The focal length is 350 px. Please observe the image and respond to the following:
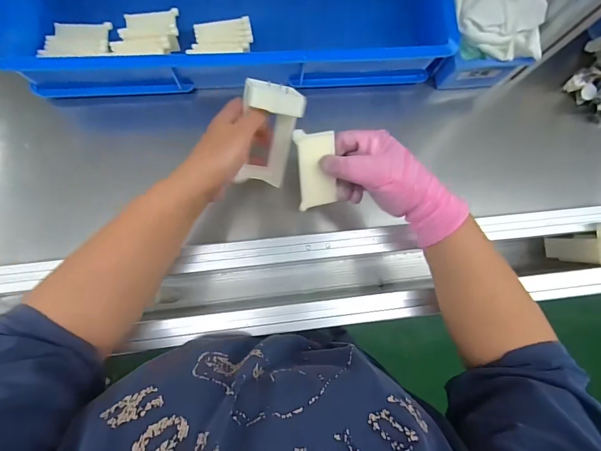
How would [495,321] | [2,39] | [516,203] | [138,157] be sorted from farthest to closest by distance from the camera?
[516,203]
[138,157]
[2,39]
[495,321]

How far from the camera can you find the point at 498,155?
737mm

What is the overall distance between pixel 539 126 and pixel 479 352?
545 millimetres

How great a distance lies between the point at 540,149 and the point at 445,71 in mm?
289

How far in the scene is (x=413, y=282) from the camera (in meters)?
0.508

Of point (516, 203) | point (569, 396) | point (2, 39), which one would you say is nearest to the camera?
point (569, 396)

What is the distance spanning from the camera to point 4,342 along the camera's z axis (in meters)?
0.253

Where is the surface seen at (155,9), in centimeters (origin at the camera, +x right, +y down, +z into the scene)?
(-23.0, -34.1, 55.9)

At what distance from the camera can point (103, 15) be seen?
1.769ft

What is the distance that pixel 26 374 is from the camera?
0.225 meters

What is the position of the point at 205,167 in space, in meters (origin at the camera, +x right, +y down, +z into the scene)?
(-0.081, -0.050, 0.304)

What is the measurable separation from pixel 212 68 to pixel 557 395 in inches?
21.49

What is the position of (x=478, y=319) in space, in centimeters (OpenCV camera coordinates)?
(16.7, 8.8, 33.2)

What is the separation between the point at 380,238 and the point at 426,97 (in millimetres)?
331

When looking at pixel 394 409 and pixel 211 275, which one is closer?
pixel 394 409

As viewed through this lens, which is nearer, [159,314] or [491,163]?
[159,314]

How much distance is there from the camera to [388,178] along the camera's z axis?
31.2cm

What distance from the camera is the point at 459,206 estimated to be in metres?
0.322

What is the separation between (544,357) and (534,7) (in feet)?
1.514

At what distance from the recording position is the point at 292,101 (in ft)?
1.064

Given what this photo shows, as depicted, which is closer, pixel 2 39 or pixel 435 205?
pixel 435 205

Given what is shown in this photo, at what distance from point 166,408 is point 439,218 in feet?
0.877

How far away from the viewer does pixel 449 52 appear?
0.491 meters
